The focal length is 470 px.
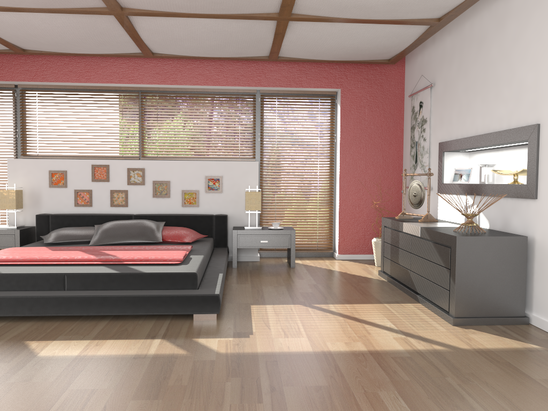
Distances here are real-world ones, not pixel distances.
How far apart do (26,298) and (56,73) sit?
3345 millimetres

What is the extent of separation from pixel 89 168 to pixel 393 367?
433 centimetres

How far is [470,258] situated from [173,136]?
389 cm

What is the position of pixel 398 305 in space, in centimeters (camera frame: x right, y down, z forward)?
(98, 79, 372)

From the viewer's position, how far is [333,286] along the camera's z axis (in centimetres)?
438

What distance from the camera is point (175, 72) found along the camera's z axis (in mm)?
5651

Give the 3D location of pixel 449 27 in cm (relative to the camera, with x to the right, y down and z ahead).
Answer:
(170, -172, 460)

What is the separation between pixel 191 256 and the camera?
413 cm

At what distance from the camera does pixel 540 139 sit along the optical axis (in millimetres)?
3205

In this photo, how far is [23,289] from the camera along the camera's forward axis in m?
3.31

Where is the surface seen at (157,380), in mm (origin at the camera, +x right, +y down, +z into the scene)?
(-564, 846, 2299)

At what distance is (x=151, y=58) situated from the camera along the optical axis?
5623mm

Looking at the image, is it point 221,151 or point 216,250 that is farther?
point 221,151

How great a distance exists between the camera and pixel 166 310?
127 inches

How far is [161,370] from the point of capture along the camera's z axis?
2422 millimetres

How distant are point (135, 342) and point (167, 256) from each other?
106cm

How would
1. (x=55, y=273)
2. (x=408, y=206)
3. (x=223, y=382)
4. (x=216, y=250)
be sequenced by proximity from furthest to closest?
(x=408, y=206) > (x=216, y=250) > (x=55, y=273) > (x=223, y=382)

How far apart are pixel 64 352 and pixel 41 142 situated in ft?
12.8

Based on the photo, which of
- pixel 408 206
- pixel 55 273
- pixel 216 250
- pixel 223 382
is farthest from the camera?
pixel 408 206

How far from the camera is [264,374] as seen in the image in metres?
2.38

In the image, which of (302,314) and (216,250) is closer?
(302,314)

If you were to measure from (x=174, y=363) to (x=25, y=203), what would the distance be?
3.91 metres

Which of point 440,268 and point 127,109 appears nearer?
point 440,268
